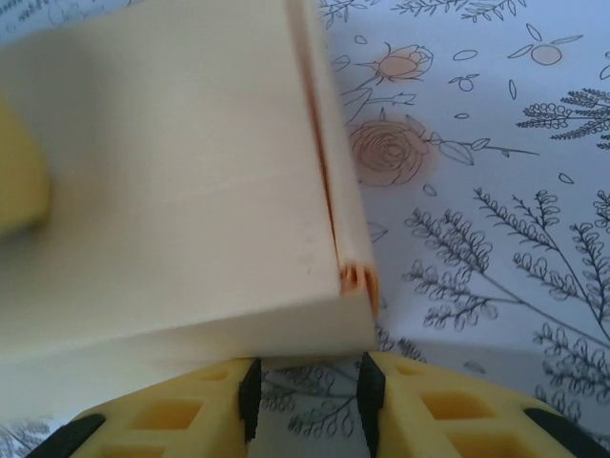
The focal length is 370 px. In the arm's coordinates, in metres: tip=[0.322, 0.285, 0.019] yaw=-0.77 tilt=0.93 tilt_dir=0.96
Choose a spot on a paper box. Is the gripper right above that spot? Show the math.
Paper box: pixel (204, 239)
Going straight down, the gripper lands at: (314, 371)
Error right in the image ~ -0.019 m
Error up in the image ~ 0.026 m
Image right, in the arm's axes = (cos(yaw), sin(yaw)) = (cos(-0.77), sin(-0.77)) = (0.718, -0.696)
Image up, in the arm's axes = (-sin(yaw), cos(yaw)) = (0.696, 0.718)
Move = error right * image right + error up * image up = -0.019 * (0.718, -0.696) + 0.026 * (0.696, 0.718) = (0.004, 0.032) m
New position = tip + move = (0.322, 0.285) + (0.004, 0.032) = (0.326, 0.317) m
Length of the move = sqrt(0.004**2 + 0.032**2) = 0.032 m
Lined up (within 0.02 m)? 0.032 >= 0.02, so no
